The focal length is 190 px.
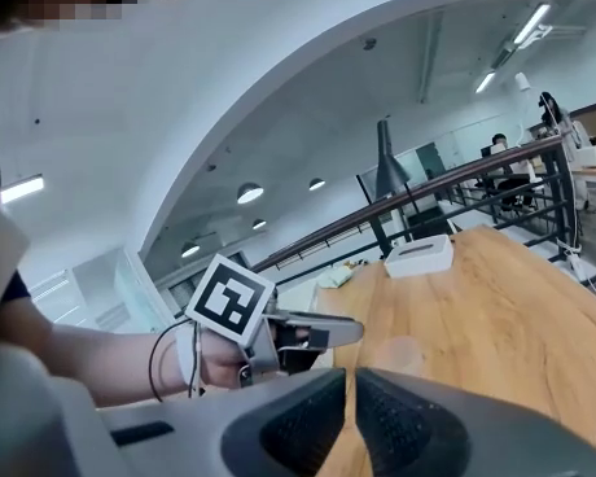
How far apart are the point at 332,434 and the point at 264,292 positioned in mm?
136

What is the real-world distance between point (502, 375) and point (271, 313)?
1.018 feet

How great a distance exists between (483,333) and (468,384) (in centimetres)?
10.2

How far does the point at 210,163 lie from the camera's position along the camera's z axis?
13.225 ft

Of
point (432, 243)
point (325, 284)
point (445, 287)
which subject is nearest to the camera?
point (445, 287)

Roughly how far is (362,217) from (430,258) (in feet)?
2.370

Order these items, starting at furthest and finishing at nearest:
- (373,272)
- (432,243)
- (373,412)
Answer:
(373,272) → (432,243) → (373,412)

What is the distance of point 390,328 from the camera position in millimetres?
366

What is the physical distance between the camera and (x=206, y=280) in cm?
18.9

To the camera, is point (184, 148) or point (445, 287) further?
point (184, 148)

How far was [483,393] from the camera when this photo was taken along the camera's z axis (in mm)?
123

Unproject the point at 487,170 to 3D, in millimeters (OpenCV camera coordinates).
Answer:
(1009, -437, 756)

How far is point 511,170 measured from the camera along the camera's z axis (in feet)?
4.349

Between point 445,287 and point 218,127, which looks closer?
point 445,287

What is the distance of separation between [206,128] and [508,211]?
136.11 inches

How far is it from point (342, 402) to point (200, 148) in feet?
6.922

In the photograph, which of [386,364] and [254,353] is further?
[386,364]

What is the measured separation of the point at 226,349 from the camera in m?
0.179

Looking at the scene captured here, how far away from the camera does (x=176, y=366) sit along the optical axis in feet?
0.563

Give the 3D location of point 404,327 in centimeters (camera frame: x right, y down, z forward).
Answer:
(22.1, 18.7, 34.1)

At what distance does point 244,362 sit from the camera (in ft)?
0.604

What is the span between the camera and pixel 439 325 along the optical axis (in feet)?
0.924

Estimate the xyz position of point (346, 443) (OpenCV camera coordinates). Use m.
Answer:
(0.049, 0.284, 0.179)
